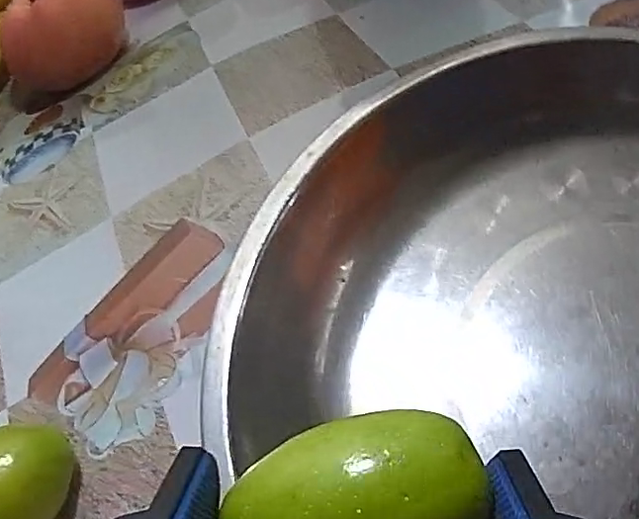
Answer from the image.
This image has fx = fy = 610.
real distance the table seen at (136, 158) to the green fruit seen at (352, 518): 21.0 cm.
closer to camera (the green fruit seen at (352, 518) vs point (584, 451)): The green fruit seen at (352, 518).
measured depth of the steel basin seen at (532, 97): 20.1 cm.
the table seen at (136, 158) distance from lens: 26.4 cm.
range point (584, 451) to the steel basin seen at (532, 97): 12.1 cm.
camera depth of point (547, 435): 15.7 cm.
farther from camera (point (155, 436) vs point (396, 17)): Point (396, 17).
